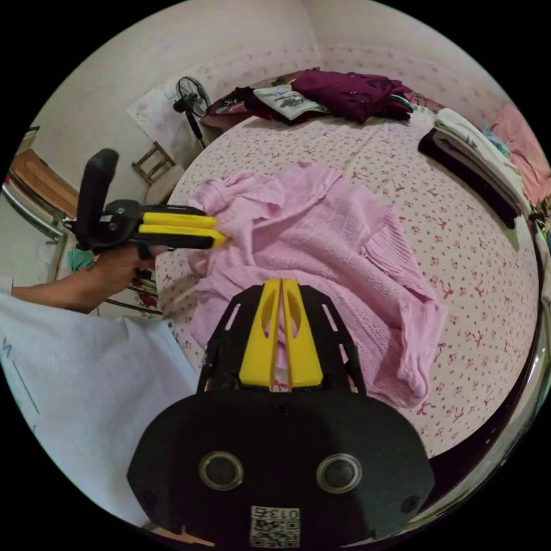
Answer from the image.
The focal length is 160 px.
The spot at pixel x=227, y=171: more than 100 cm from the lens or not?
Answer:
No.
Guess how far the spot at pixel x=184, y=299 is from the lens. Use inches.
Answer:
11.9 in.
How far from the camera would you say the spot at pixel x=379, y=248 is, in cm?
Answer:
21.4 cm.
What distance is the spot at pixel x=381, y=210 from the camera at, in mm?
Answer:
238 mm.
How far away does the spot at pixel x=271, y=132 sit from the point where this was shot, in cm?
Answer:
45.4 cm.
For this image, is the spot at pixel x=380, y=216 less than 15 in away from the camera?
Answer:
Yes.
